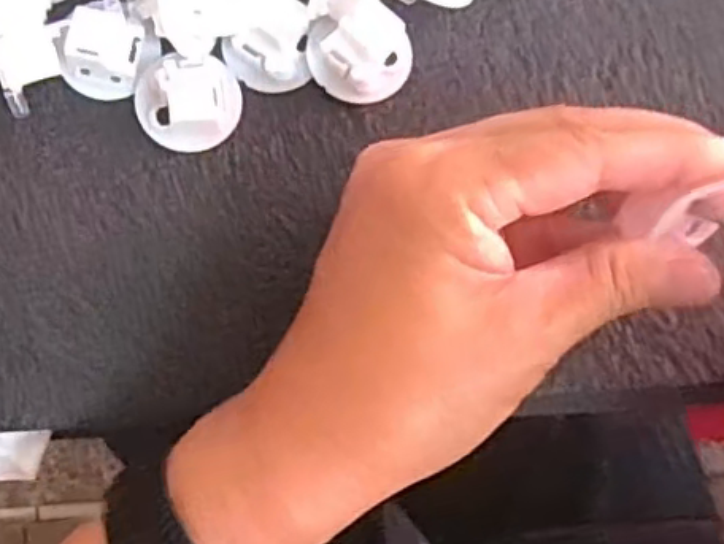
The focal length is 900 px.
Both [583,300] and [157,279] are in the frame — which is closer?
[583,300]

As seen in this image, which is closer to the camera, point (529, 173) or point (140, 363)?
point (529, 173)

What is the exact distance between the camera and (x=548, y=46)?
29.7 cm

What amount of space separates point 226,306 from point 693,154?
5.24 inches

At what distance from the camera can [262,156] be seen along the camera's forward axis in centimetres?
28.2

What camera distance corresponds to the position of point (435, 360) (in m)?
0.219

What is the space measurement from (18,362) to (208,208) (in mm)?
74

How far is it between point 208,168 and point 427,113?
72 millimetres

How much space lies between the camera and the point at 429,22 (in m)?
0.293

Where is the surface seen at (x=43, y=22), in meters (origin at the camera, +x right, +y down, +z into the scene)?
(-0.099, -0.078, 0.267)

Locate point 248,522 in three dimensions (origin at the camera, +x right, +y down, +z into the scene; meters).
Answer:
(-0.028, 0.059, 0.216)

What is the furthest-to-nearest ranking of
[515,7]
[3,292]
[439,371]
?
[515,7] > [3,292] > [439,371]

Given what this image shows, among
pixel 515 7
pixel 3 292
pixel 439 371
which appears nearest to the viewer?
pixel 439 371

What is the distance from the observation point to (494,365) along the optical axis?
0.225 metres

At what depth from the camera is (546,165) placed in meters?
0.222

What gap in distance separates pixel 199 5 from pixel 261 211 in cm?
6.7

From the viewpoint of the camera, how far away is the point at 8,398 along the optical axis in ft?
0.822

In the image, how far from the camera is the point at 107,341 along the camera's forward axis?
264 millimetres

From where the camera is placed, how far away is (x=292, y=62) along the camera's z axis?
0.283 m

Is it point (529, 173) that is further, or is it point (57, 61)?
point (57, 61)

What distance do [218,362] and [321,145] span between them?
76 mm

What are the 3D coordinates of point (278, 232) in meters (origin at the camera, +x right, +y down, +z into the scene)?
(-0.026, -0.013, 0.279)

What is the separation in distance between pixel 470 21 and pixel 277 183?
8.2 centimetres
